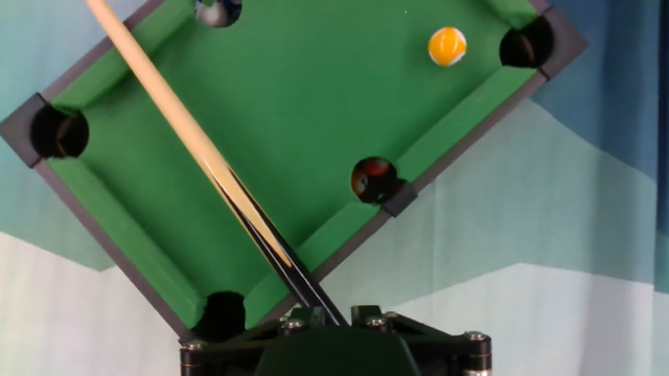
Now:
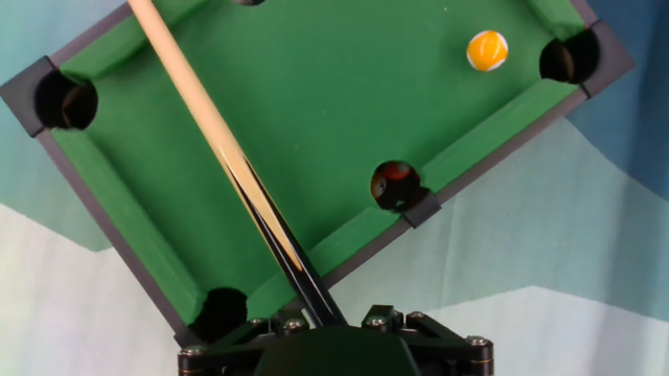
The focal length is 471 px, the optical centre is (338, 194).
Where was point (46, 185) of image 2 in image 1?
[49, 213]
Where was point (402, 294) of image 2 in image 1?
[394, 281]
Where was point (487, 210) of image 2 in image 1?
[467, 196]
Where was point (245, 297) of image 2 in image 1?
[242, 297]
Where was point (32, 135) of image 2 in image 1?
[31, 166]
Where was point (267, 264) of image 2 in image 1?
[260, 266]
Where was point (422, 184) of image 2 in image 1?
[399, 176]
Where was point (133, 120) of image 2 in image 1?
[123, 143]
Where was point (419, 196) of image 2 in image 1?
[397, 187]
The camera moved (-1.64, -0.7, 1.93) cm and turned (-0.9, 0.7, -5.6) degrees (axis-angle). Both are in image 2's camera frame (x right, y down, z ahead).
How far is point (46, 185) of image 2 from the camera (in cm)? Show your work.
Match in image 1: (49, 213)
Lens distortion: small
With the camera's turn undone = (49, 213) rotated by (0.9, -0.7, 5.6) degrees = (41, 177)
Disparity in y = 177 - 185 = -8 px, too small to triangulate
Depth ≈ 37.6 cm
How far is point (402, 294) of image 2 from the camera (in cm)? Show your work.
Match in image 1: (394, 281)
Lens distortion: small
With the camera's turn undone = (394, 281) rotated by (0.9, -0.7, 5.6) degrees = (380, 278)
Disparity in x = 380 - 402 = -22 px
Pixels from centre = 380 - 338 = 42 px
Depth = (focal length * move right - pixels from centre * move ahead) / disparity = (471 * (-1.64) - 42 * 1.93) / (-22) = (-772.44 - 81.06) / (-22) = -853.5 / (-22) = 38.8 cm
